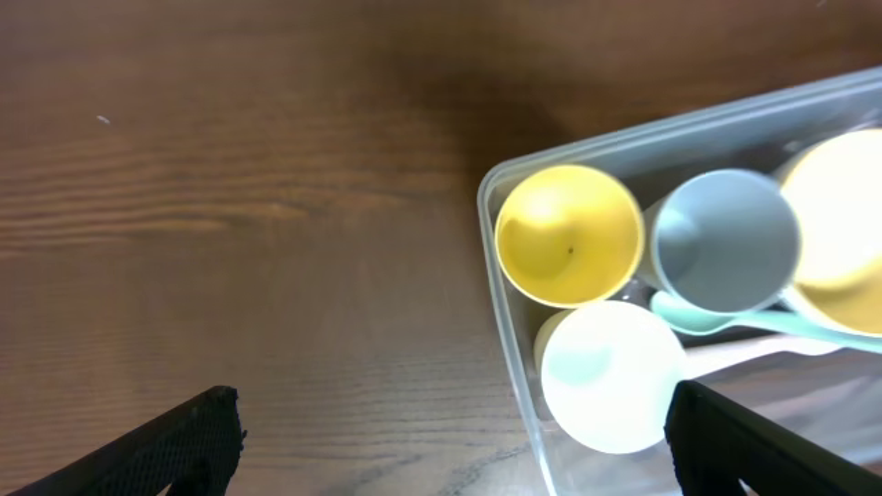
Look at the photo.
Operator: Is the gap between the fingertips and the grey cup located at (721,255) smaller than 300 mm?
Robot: Yep
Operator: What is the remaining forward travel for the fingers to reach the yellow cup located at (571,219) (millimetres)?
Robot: 193
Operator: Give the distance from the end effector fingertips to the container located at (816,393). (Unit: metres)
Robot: 0.352
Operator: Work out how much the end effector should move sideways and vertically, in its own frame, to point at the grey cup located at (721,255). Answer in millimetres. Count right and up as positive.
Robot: 165, -48
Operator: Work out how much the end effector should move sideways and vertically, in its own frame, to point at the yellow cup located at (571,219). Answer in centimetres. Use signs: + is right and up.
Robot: 8.1, -3.6
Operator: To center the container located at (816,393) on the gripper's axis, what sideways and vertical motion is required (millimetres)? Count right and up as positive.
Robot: 265, -159
